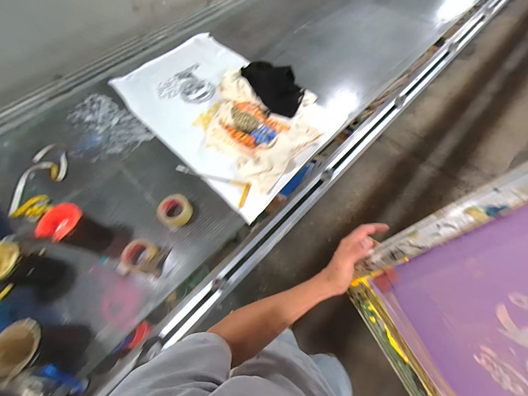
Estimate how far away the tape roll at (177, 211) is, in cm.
78.8
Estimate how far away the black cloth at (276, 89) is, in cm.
97.3
